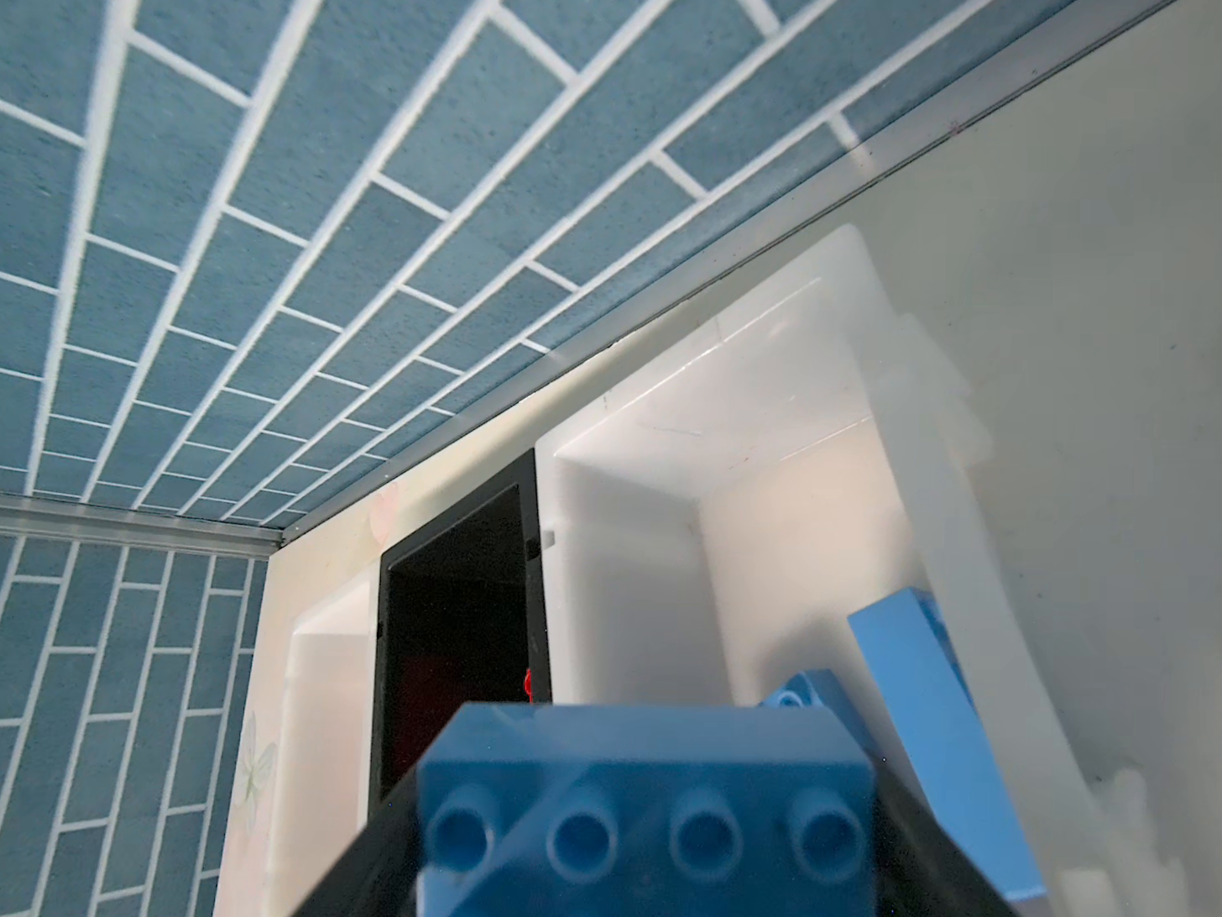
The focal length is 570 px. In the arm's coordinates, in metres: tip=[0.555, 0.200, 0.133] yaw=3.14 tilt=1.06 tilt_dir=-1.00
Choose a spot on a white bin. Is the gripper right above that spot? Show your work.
White bin: at (754, 488)
Going straight down, the gripper lands at: (899, 736)
Offset right in the picture ≈ -0.041 m
Offset up in the picture ≈ 0.081 m
Picture right, in the arm's axes = (cos(yaw), sin(yaw)) = (cos(3.14), sin(3.14)) = (-1.000, 0.002)
Picture up, in the arm's axes = (-sin(yaw), cos(yaw)) = (-0.002, -1.000)
Move = offset right × picture right + offset up × picture up = -0.041 × (-1.000, 0.002) + 0.081 × (-0.002, -1.000) = (0.041, -0.081) m
New position = tip + move = (0.555, 0.200) + (0.041, -0.081) = (0.596, 0.119) m
Length of the move = √(0.041² + (-0.081)²) = 0.091 m
Lined up (within 0.02 m)? 0.091 ≥ 0.02, so no
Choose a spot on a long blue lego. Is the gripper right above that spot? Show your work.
Long blue lego: at (900, 631)
Going straight down, the gripper lands at: (899, 736)
Offset right in the picture ≈ 0.017 m
Offset up in the picture ≈ 0.026 m
Picture right, in the arm's axes = (cos(yaw), sin(yaw)) = (cos(3.14), sin(3.14)) = (-1.000, 0.002)
Picture up, in the arm's axes = (-sin(yaw), cos(yaw)) = (-0.002, -1.000)
Move = offset right × picture right + offset up × picture up = 0.017 × (-1.000, 0.002) + 0.026 × (-0.002, -1.000) = (-0.017, -0.026) m
New position = tip + move = (0.555, 0.200) + (-0.017, -0.026) = (0.538, 0.174) m
Length of the move = √((-0.017)² + (-0.026)²) = 0.031 m
Lined up (within 0.02 m)? 0.031 ≥ 0.02, so no
